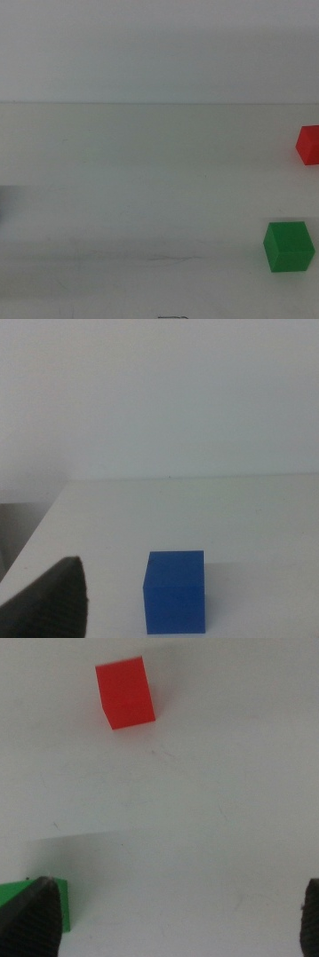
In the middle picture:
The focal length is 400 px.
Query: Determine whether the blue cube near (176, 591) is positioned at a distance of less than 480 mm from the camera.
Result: yes
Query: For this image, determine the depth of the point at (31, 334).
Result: roughly 57.4 cm
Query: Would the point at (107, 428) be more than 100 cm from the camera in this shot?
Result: no
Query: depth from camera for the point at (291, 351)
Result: roughly 55.9 cm
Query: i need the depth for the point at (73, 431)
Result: roughly 62.8 cm
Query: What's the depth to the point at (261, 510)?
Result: roughly 53.4 cm
